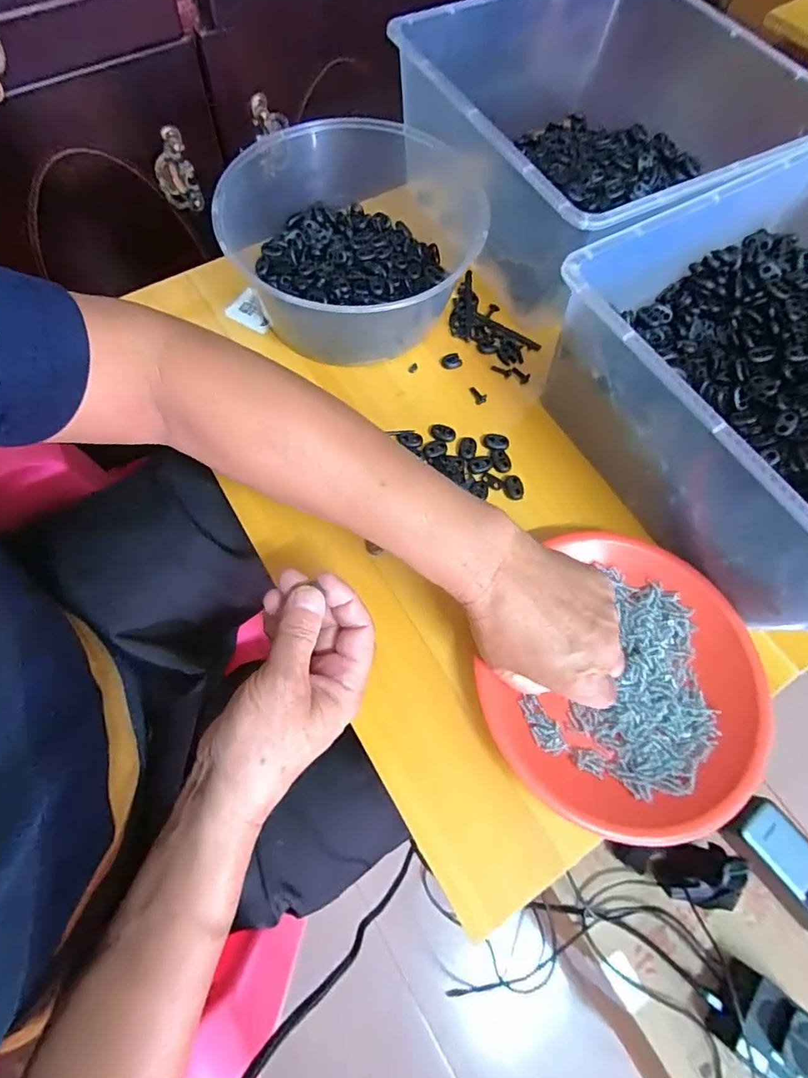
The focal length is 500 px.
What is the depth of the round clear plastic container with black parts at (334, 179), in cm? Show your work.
Edges: (213, 227), (489, 227)
True size ≈ 25.8 cm
Size in pixels = 489 − 213 = 276 px
Depth = focal length × true size ÷ size in pixels = 500 × 25.8 ÷ 276 = 46.7 cm
